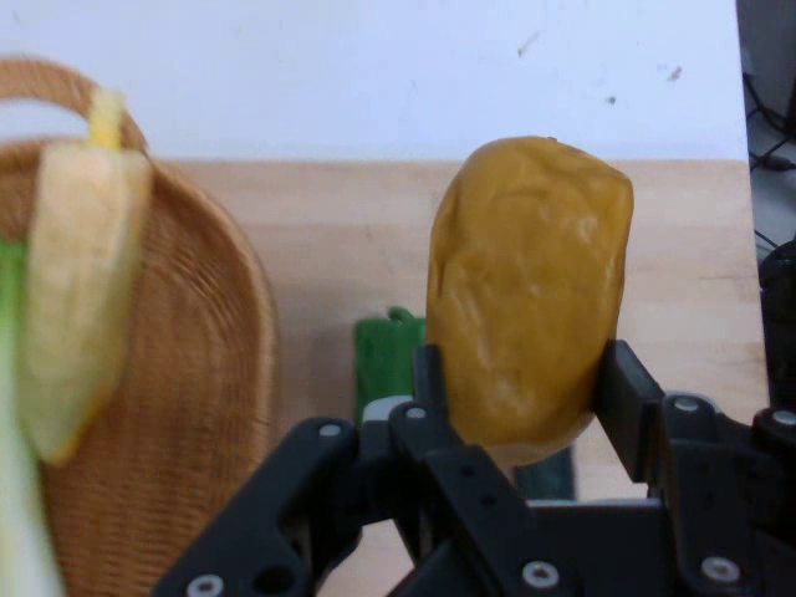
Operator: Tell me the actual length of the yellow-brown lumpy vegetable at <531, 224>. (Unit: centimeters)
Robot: about 8.5 cm
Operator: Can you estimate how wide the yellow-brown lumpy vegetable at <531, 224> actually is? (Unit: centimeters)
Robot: about 4.9 cm
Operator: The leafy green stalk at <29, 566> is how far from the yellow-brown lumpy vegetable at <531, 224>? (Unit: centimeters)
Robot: about 33.5 cm
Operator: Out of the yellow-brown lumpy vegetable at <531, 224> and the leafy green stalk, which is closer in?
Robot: the yellow-brown lumpy vegetable
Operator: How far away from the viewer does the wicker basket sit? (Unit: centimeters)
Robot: about 43.2 cm
